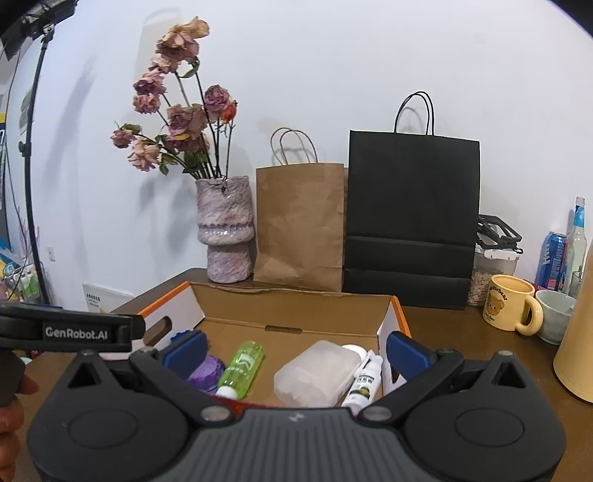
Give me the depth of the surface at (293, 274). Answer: 60.9 cm.
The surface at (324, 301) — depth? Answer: 40.6 cm.
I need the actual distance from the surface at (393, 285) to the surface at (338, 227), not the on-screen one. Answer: 16.5 cm.
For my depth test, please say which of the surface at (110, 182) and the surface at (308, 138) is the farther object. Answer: The surface at (110, 182).
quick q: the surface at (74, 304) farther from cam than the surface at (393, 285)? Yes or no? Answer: Yes.
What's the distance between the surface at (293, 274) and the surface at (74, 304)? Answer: 134.5 cm.
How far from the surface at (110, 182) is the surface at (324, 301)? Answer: 91.5 cm.
